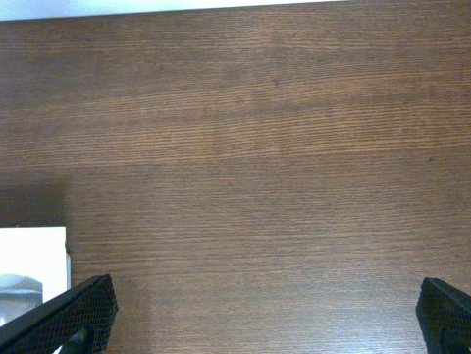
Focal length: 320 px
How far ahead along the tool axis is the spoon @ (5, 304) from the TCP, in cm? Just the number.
13.4
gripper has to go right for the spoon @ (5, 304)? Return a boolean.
false
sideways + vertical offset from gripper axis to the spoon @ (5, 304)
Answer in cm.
left by 23.0, then down by 14.9
